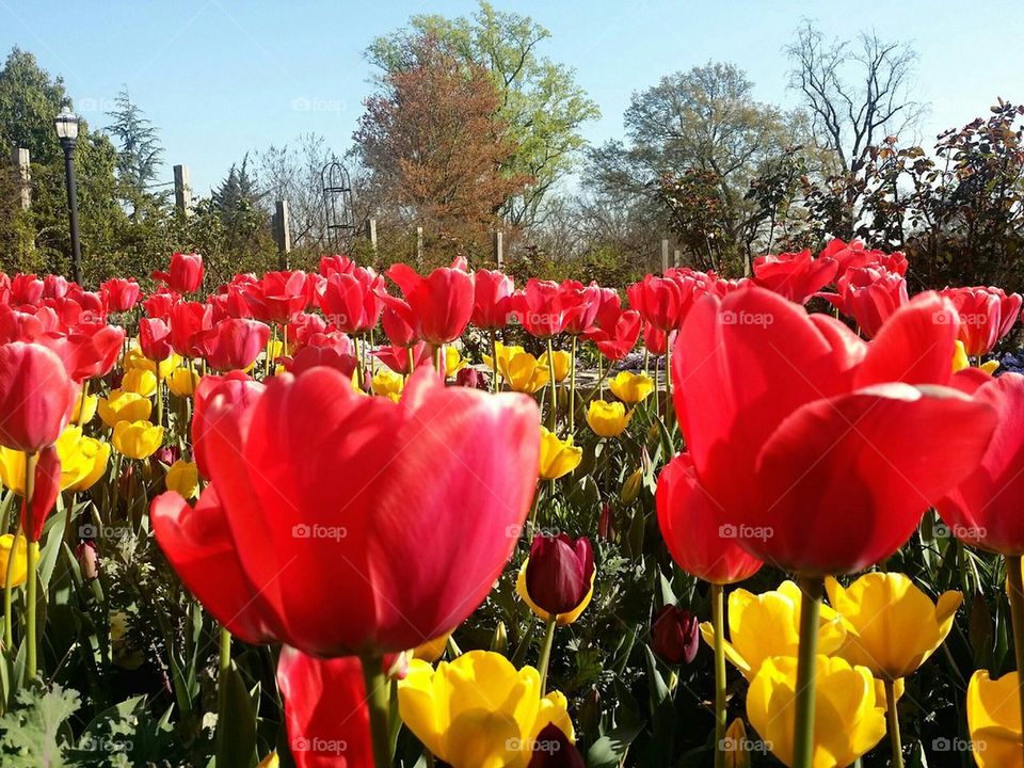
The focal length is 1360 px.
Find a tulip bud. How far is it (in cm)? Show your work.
Pixel: (559, 572)
Endpoints: (552, 612), (566, 536)
Apparent size = sqrt((566 - 552)^2 + (612 - 536)^2) = 77 px
True size: about 4.8 cm
Depth = focal length * true size / apparent size = 1360 * 4.8 / 77 = 84.8 cm
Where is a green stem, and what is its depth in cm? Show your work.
Pixel: (31, 610)
Endpoints: (30, 680), (33, 542)
Apparent size = sqrt((33 - 30)^2 + (680 - 542)^2) = 138 px
True size: about 9.1 cm
Depth = focal length * true size / apparent size = 1360 * 9.1 / 138 = 89.7 cm
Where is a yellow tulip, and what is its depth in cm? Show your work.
Pixel: (770, 627)
Endpoints: (701, 634), (842, 621)
Apparent size = sqrt((842 - 701)^2 + (634 - 621)^2) = 142 px
True size: about 7.6 cm
Depth = focal length * true size / apparent size = 1360 * 7.6 / 142 = 72.8 cm
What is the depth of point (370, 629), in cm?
53.6
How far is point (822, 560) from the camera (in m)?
0.550
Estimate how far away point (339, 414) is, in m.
0.520
